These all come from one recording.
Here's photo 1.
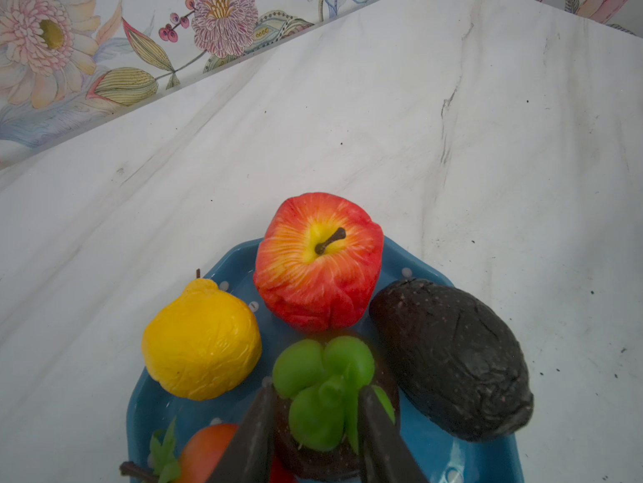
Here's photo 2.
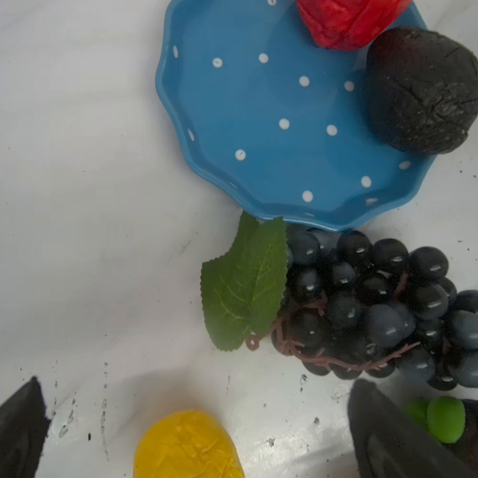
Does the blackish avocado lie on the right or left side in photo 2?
right
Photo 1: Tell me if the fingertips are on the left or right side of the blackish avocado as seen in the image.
left
